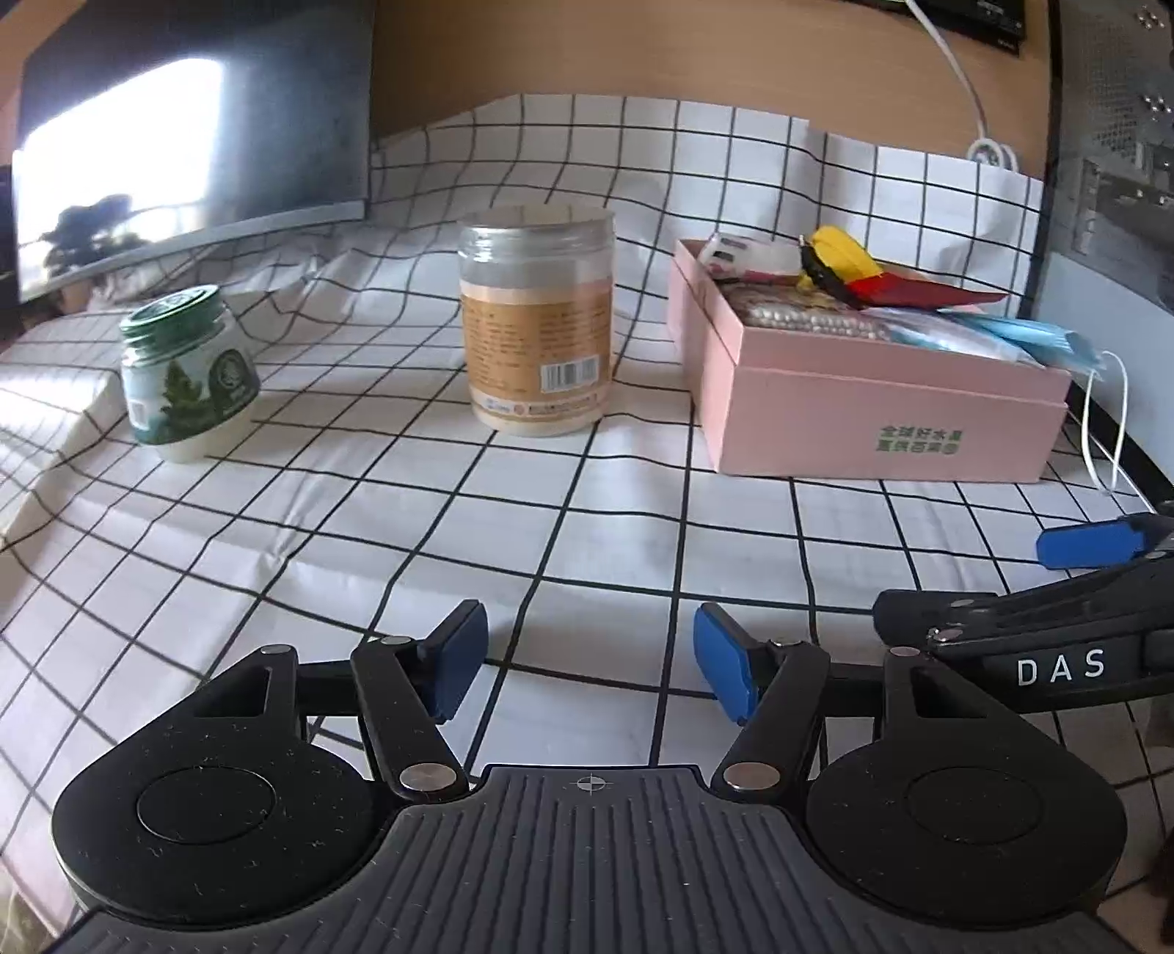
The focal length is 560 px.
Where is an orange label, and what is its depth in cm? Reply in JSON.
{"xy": [535, 322], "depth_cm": 23.7}
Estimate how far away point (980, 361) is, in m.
0.207
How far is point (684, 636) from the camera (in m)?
0.165
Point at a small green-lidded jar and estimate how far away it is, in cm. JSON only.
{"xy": [187, 374], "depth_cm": 22.2}
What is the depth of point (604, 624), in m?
0.169
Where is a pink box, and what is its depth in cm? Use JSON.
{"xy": [880, 412], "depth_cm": 22.5}
